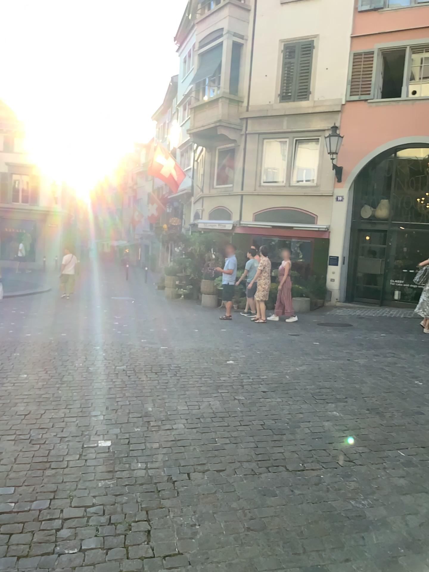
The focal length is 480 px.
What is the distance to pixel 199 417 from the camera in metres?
4.02

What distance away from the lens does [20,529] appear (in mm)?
2344

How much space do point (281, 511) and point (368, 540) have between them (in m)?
0.46

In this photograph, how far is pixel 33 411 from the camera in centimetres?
402

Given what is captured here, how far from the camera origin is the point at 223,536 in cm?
232

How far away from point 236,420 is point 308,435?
24.1 inches

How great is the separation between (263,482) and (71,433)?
1.53m

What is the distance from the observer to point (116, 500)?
2641 mm

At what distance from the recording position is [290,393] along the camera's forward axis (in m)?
4.81

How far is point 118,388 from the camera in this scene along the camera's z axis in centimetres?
470

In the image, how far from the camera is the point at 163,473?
298cm

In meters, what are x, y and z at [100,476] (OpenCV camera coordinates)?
(-0.69, 1.20, 2.92)

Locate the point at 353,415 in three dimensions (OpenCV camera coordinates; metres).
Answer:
(1.23, 1.20, 4.23)

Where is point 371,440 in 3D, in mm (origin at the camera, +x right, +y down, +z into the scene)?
(1201, 1225, 3658)

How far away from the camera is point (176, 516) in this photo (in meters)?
2.49
